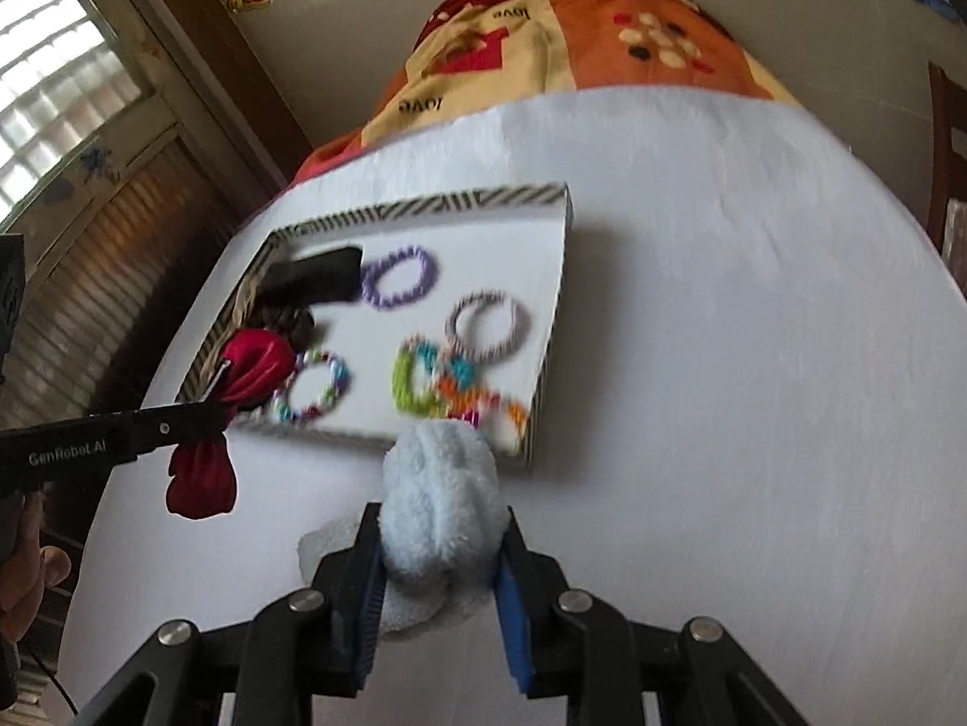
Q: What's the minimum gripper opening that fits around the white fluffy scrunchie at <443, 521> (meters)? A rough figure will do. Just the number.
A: 0.03
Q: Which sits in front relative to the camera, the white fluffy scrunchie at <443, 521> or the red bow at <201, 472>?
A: white fluffy scrunchie
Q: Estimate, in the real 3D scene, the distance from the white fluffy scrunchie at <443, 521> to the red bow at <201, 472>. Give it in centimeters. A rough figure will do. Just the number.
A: 16
